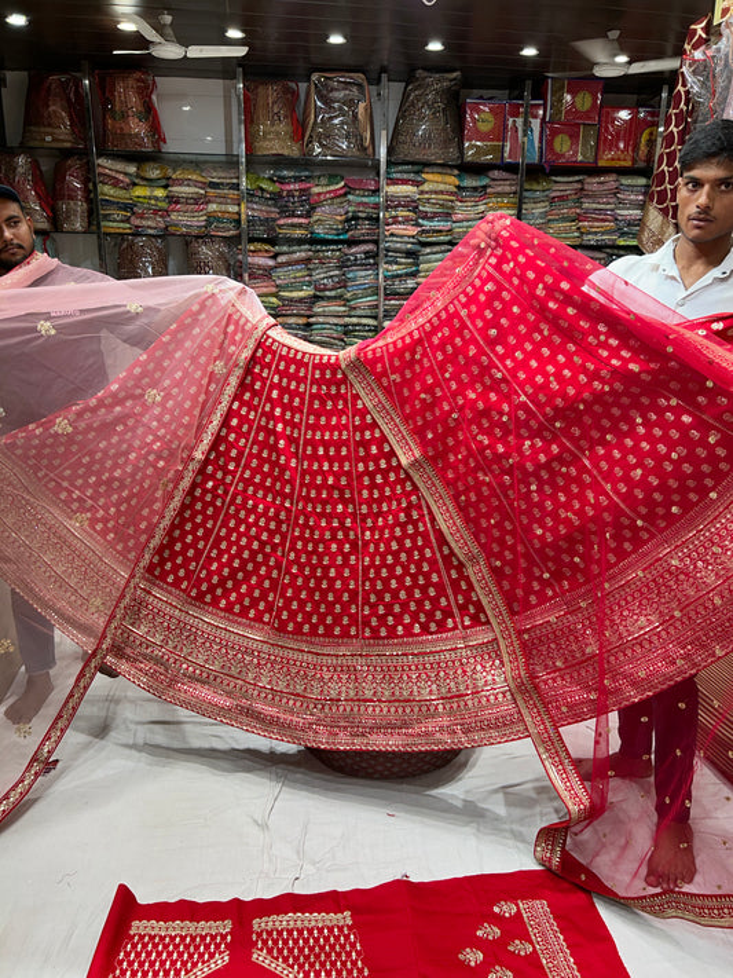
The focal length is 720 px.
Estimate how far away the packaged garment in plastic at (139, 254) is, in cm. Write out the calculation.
Edge pixels: (117, 257), (167, 257)
Physical size ≈ 27.6 cm
Size in pixels = 167 - 117 = 50 px
Distance from the camera = focal length · physical size / size in pixels = 720 · 27.6 / 50 = 397.4 cm
